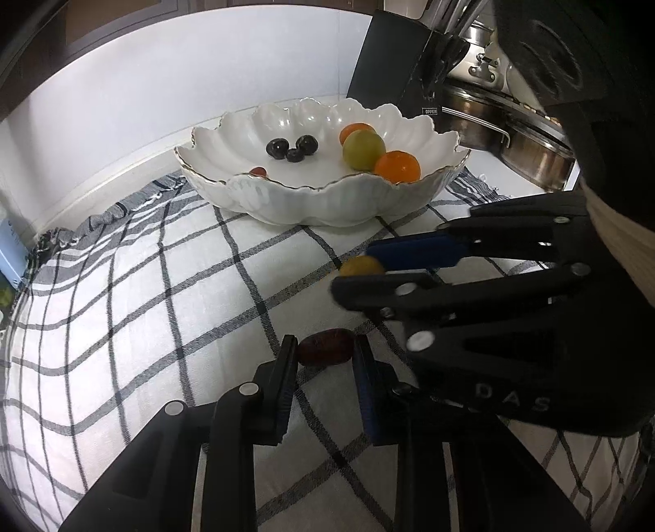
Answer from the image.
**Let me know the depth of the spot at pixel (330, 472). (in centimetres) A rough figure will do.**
About 9 centimetres

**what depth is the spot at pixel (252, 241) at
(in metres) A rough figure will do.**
About 0.20 metres

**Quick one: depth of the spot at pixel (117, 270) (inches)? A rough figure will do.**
About 7 inches

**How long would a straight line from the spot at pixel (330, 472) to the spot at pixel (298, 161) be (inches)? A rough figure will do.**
About 12 inches

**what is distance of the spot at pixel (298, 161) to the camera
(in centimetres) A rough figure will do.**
About 28 centimetres

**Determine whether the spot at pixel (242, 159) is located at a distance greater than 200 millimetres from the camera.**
Yes

